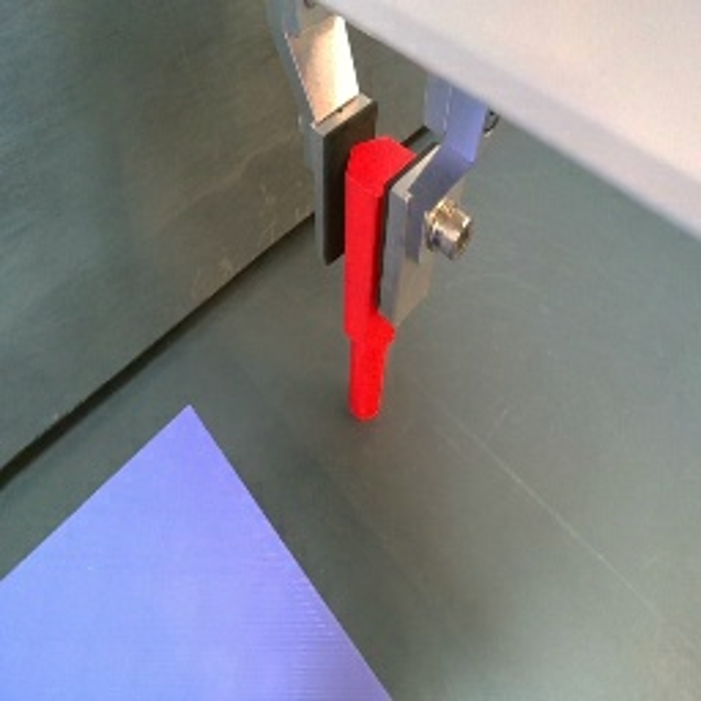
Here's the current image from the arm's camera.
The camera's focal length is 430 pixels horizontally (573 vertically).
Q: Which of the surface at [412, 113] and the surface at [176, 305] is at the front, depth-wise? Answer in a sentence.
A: Comparing the surface at [412, 113] and the surface at [176, 305], the smaller distance from the camera belongs to the surface at [176, 305].
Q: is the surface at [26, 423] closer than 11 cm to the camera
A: no
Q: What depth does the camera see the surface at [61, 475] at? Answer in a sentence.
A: Along the camera's viewing axis, the surface at [61, 475] is 19.4 cm out.
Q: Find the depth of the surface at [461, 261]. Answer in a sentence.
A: In camera coordinates, the surface at [461, 261] has a depth of 25.2 cm.
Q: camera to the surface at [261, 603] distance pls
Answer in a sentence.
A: The camera sees the surface at [261, 603] at a depth of 11.4 cm.
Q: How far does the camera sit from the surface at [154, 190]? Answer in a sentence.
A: The surface at [154, 190] lies at roughly 21.6 cm from the camera.
